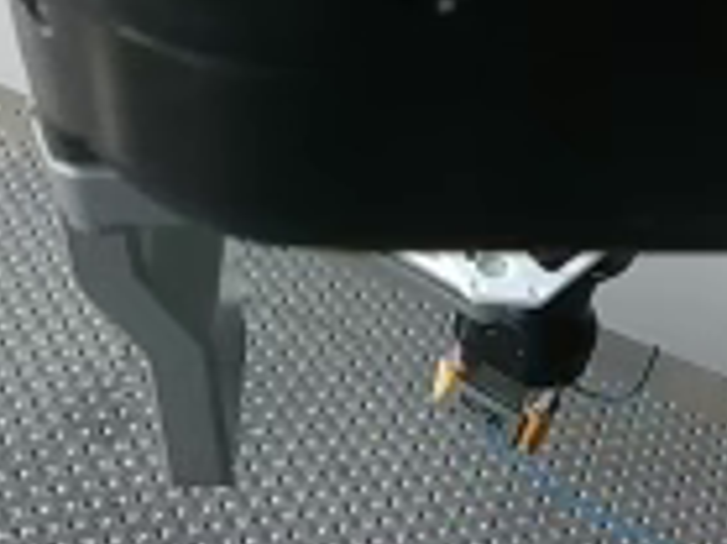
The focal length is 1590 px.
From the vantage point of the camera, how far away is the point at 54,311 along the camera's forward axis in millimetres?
955

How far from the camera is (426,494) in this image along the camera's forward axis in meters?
0.902

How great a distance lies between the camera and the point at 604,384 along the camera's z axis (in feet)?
3.480

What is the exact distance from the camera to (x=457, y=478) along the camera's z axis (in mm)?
924

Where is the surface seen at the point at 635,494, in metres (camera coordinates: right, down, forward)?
(0.166, 0.136, 0.960)

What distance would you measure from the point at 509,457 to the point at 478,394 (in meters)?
0.127

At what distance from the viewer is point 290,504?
2.829 ft

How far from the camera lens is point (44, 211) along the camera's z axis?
104.9 centimetres

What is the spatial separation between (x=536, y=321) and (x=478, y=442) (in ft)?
0.634

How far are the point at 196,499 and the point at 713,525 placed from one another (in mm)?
324

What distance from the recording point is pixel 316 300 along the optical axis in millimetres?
1051

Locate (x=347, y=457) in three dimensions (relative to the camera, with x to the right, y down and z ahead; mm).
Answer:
(-9, 107, 910)

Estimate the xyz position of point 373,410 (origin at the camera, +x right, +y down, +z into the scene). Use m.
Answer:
(0.006, 0.084, 0.959)

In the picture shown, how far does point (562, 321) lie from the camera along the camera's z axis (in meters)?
0.787

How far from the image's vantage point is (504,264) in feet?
2.293
